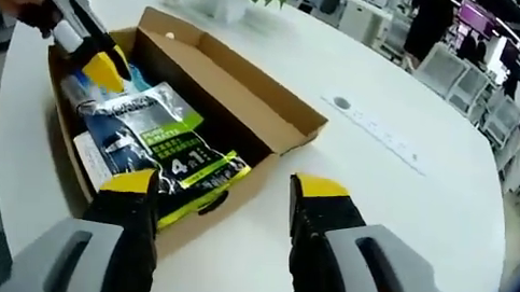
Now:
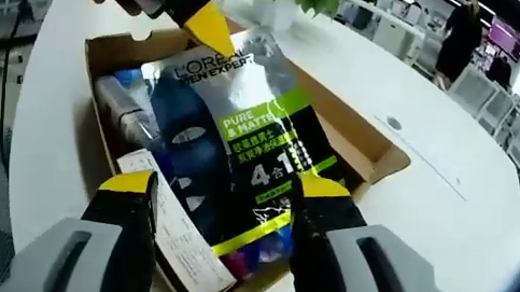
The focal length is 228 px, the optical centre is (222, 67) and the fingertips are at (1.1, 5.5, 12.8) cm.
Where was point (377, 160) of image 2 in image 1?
[308, 133]
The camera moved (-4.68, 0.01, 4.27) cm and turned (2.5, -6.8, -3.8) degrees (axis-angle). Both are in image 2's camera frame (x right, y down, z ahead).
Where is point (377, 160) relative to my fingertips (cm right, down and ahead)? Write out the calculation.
Match in image 1: (308, 133)
Lens distortion: too large to triangulate
Depth by eye ≈ 23.8 cm
Right of the camera ≈ 21.0 cm
Down from the camera ≈ 12.5 cm
From the fingertips = (right, down, depth) − fingertips = (21.0, 12.5, 23.8) − (1.1, 5.5, 12.8) = (19.9, 7.0, 11.0) cm
Between the fingers? no
